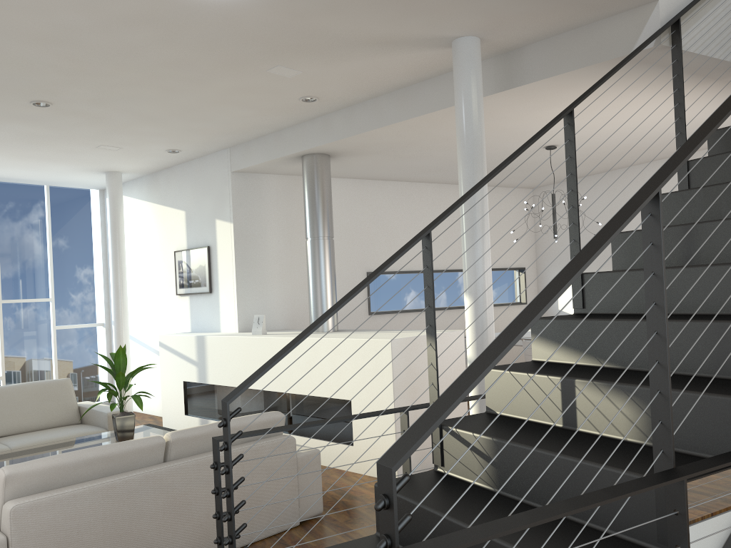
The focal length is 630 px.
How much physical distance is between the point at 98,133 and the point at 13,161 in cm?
131

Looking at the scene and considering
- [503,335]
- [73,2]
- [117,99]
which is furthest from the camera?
[117,99]

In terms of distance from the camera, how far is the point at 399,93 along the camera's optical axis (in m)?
4.01

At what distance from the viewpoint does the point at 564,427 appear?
2005 millimetres

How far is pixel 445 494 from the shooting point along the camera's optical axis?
1.93 meters

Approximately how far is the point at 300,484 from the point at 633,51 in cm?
253

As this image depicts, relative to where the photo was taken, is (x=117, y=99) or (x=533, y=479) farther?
(x=117, y=99)

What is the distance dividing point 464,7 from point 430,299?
4.98 feet

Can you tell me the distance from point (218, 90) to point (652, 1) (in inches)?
95.1

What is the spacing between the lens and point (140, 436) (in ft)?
13.2

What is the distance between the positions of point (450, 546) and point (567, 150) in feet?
6.39

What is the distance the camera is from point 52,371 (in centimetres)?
659

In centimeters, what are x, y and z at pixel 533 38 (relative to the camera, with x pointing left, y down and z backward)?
(-87, -131, -329)

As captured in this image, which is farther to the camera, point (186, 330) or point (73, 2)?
point (186, 330)

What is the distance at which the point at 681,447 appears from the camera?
1.66m

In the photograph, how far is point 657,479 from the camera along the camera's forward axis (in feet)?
4.32

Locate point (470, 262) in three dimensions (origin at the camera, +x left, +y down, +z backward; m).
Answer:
(-0.53, -0.14, -3.22)

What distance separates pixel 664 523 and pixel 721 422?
1.05 ft

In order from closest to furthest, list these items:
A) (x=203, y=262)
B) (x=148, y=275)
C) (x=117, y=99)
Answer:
(x=117, y=99) < (x=203, y=262) < (x=148, y=275)

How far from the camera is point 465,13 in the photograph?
2.94 metres

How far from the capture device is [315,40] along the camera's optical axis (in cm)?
317

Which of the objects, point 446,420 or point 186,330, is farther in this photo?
point 186,330

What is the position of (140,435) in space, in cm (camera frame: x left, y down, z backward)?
(144, 93, -404)
